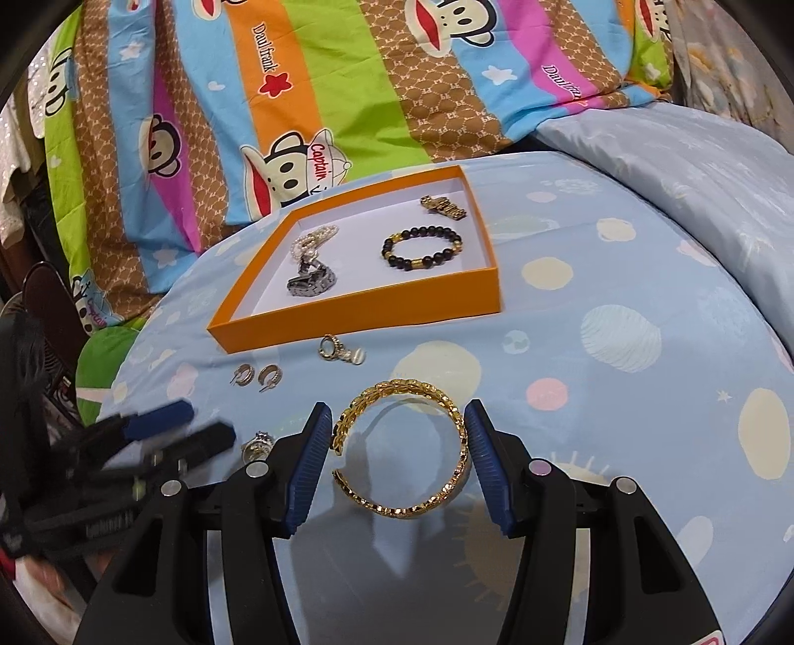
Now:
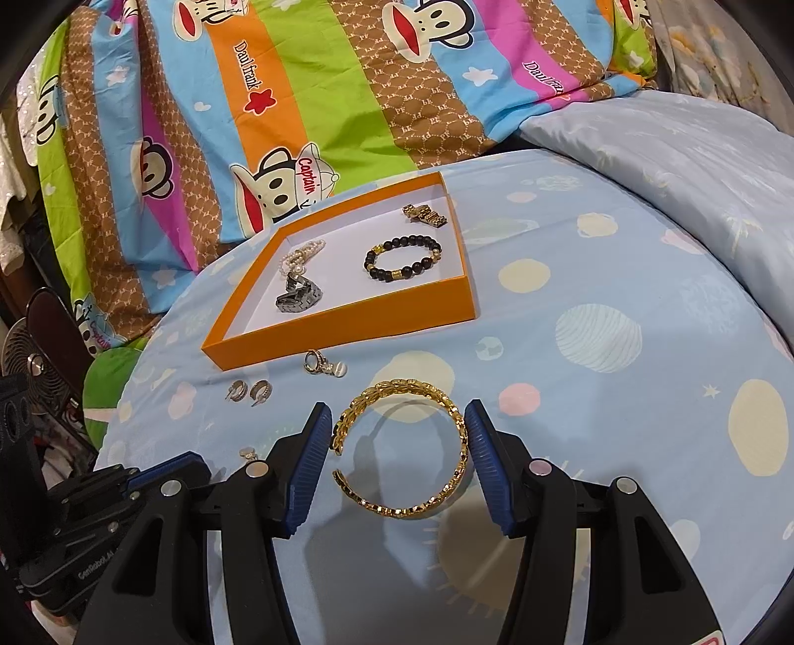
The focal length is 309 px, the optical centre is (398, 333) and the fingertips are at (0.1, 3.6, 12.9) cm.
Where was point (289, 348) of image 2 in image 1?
[302, 332]
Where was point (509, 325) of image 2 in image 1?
[535, 320]
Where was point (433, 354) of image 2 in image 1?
[458, 346]
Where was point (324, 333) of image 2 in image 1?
[341, 319]
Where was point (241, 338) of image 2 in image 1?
[250, 319]
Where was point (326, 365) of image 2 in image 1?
[343, 351]
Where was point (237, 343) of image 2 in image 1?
[246, 325]
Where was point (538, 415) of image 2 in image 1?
[566, 410]
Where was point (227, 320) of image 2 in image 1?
[235, 301]
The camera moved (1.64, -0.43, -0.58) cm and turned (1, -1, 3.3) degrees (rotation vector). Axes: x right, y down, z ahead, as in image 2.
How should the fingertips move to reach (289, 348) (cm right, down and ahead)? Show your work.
Same point in image 1: (302, 332)
Lens distortion: too large to triangulate
Estimated depth ≈ 20.3 cm
Right of the camera ≈ -7.6 cm
Down from the camera ≈ 1.0 cm
From the fingertips = (right, down, depth) − fingertips = (-7.6, 1.0, 20.3) − (0.1, 3.6, 12.9) = (-7.7, -2.6, 7.4) cm
Between the fingers? no
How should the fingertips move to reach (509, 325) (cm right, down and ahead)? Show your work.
Same point in image 1: (535, 320)
Lens distortion: too large to triangulate
Estimated depth ≈ 16.4 cm
Right of the camera ≈ 6.2 cm
Down from the camera ≈ -0.5 cm
From the fingertips = (right, down, depth) − fingertips = (6.2, -0.5, 16.4) − (0.1, 3.6, 12.9) = (6.1, -4.1, 3.5) cm
Between the fingers? no
